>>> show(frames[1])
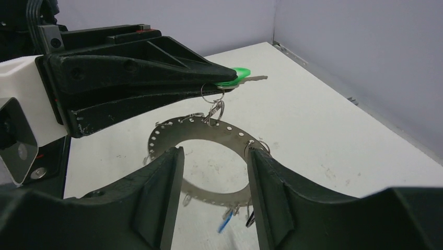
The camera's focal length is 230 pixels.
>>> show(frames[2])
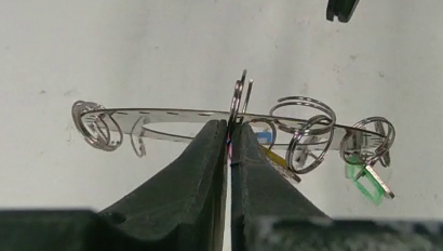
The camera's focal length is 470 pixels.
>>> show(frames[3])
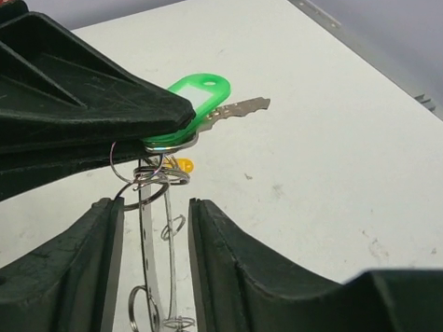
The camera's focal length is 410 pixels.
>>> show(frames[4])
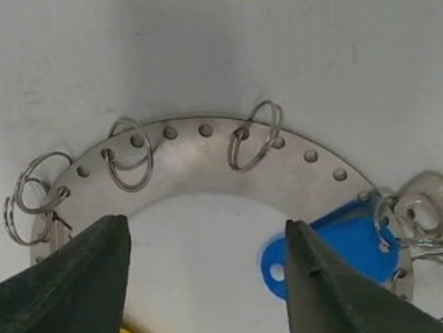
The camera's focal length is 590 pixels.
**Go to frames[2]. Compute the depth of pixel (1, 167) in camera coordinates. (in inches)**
It's about 20.9 inches away.

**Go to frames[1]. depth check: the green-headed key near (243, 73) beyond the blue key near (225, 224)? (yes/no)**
No.

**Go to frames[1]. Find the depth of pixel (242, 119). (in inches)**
Estimated at 22.4 inches.

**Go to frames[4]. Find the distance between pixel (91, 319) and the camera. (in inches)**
Roughly 4.4 inches.

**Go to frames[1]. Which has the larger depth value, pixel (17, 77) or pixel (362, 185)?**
Pixel (362, 185) lies farther out.

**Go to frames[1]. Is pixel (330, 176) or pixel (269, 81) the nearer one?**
I'd say pixel (330, 176).

